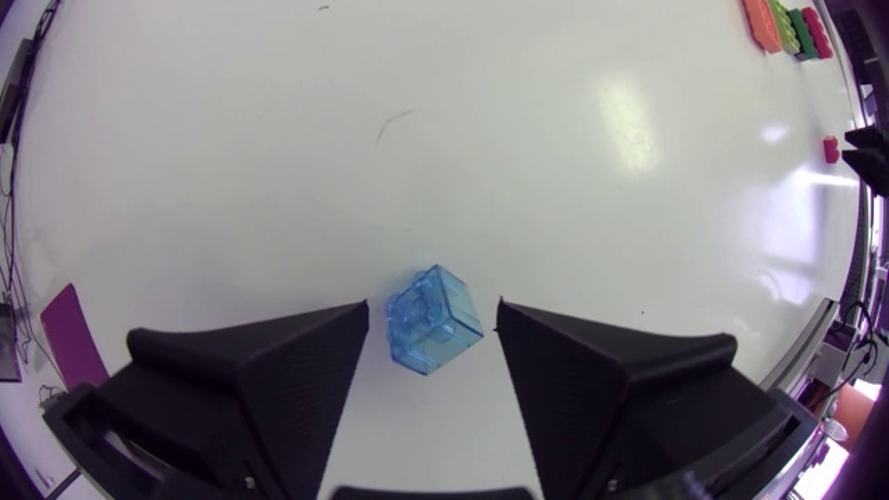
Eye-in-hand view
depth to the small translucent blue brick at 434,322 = 0.121 metres
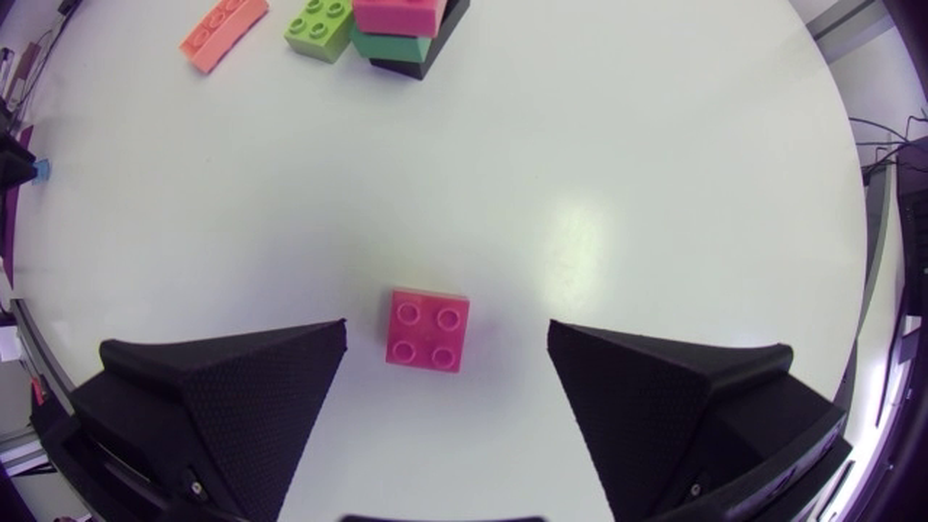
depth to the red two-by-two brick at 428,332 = 0.128 metres
